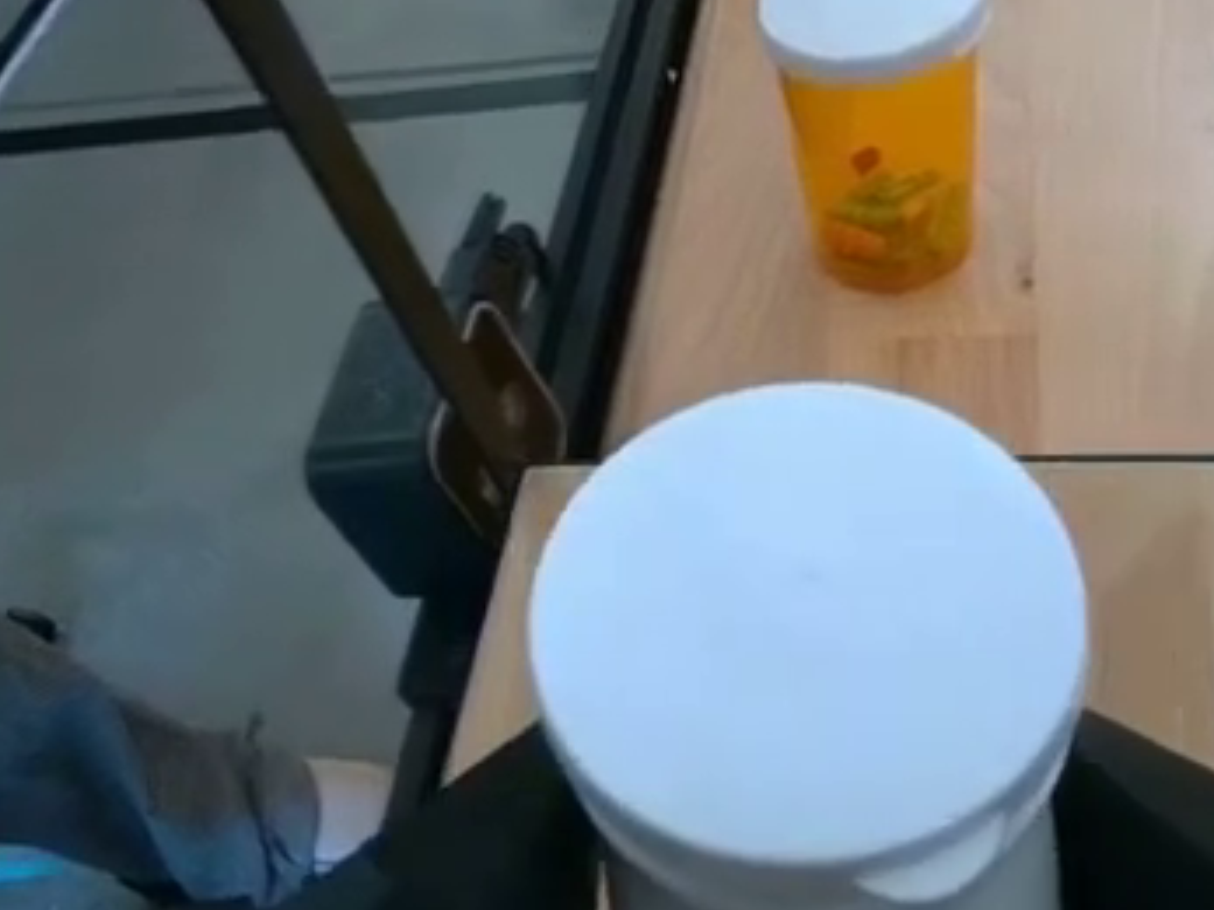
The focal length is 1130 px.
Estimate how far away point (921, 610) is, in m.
0.078
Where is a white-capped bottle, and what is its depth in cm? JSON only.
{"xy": [820, 747], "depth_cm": 7.4}
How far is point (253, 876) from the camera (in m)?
1.013
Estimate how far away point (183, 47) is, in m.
2.114
